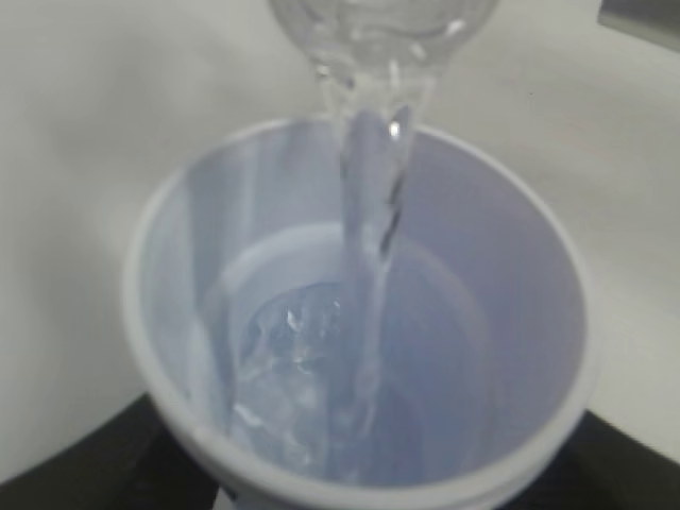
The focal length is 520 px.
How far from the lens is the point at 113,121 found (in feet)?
0.900

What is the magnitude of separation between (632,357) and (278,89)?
22.0 centimetres

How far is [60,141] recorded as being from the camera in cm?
26.3

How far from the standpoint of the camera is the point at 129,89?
0.957 ft

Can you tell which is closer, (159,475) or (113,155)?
(159,475)

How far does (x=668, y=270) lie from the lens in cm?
23.2

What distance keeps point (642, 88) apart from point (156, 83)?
11.21 inches

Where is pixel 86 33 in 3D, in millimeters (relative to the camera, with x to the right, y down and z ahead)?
(-155, -125, 322)

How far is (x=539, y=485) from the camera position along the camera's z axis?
0.080 m

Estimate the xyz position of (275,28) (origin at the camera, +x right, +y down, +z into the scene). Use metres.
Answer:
(-0.042, -0.135, 0.339)

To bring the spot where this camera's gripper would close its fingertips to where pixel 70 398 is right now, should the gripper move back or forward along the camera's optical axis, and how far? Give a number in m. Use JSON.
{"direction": "forward", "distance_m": 0.063}

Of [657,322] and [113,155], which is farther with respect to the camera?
[113,155]

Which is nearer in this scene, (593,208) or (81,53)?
(593,208)

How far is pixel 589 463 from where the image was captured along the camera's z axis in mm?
71

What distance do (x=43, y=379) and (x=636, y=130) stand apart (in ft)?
1.014

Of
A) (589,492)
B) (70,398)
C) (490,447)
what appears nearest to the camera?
(589,492)

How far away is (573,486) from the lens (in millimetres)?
68

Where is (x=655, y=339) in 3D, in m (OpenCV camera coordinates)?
(0.126, 0.041, 0.211)

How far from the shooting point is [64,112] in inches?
10.90

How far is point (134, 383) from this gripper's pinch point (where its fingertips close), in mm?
104

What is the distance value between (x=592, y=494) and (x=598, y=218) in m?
0.211

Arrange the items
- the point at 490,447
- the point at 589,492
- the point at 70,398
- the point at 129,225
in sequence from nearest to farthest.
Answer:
the point at 589,492
the point at 490,447
the point at 70,398
the point at 129,225

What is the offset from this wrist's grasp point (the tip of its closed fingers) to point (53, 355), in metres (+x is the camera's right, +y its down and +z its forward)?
(-0.107, 0.011, 0.073)

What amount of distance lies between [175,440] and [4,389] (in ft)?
0.462

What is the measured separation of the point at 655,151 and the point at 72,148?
30.1cm

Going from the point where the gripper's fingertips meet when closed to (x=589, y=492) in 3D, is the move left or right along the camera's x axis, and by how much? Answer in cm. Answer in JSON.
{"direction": "right", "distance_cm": 2.8}

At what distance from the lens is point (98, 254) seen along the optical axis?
8.76 inches
